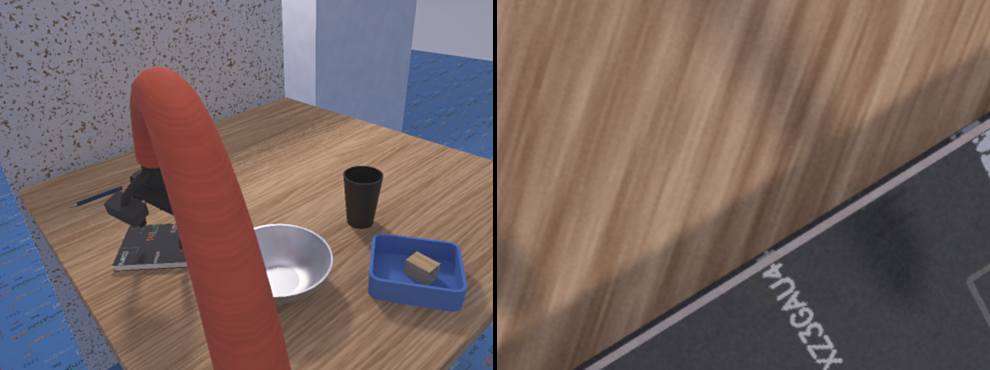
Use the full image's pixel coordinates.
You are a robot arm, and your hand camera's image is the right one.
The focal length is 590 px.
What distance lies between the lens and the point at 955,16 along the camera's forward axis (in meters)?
0.154

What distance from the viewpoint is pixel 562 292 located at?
15.6 cm

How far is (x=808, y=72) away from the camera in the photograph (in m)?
0.153

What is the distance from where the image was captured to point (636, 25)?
0.485ft

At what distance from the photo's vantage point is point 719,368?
0.485ft

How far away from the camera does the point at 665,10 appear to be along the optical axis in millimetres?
148

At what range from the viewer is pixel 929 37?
154 mm

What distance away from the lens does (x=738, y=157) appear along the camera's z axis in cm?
15.5

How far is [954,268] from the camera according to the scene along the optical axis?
150mm

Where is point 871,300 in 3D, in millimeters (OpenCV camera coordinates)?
(33, 30, 149)
